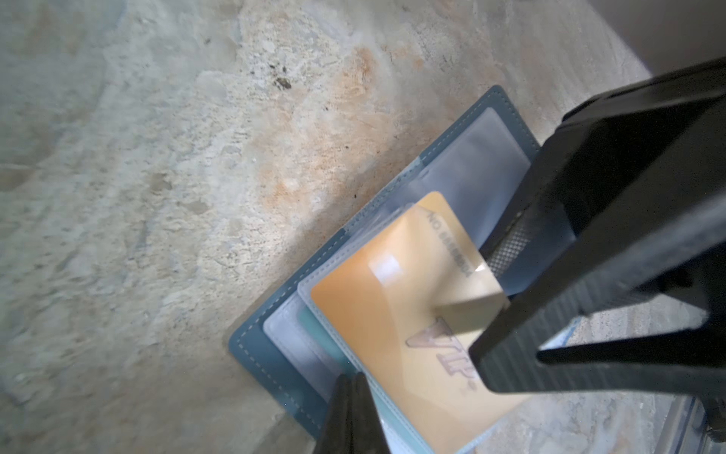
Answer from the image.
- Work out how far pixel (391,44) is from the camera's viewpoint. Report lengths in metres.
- Close to 0.134 m.
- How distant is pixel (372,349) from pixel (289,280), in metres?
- About 0.039 m, straight-line.
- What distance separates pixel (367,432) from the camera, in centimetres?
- Maybe 6.4 cm.
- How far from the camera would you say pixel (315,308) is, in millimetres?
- 91 mm from the camera.
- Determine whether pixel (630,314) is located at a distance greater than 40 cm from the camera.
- No.
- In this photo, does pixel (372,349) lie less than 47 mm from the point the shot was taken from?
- No.
